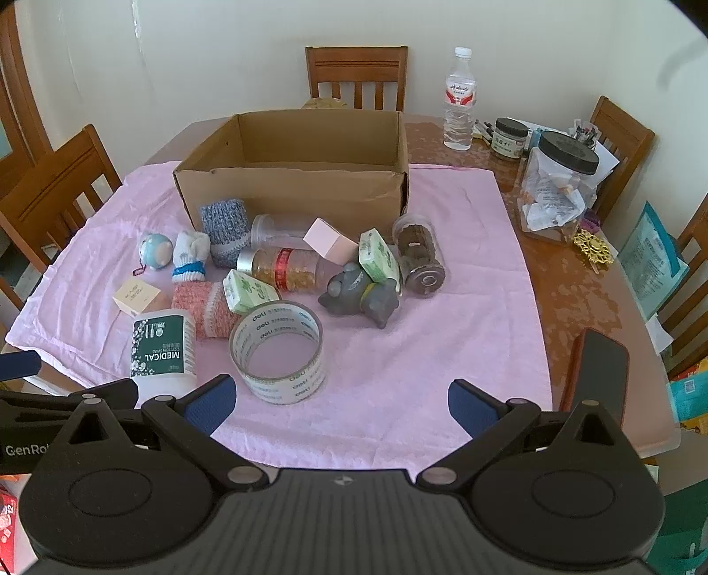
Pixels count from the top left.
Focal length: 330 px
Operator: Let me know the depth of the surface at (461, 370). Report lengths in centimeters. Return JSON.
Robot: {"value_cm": 28.9}
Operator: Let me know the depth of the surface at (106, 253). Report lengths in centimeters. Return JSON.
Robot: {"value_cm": 42.0}
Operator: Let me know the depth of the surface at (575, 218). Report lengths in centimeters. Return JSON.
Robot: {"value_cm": 36.6}
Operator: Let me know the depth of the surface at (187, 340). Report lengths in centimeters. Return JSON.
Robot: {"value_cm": 26.9}
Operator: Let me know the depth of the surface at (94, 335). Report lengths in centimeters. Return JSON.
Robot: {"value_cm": 32.2}
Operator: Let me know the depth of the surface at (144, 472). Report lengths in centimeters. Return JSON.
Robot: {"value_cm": 4.9}
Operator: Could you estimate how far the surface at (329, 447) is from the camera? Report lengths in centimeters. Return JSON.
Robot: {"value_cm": 24.9}
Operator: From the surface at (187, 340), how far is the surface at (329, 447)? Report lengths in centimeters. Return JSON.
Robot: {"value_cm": 15.4}
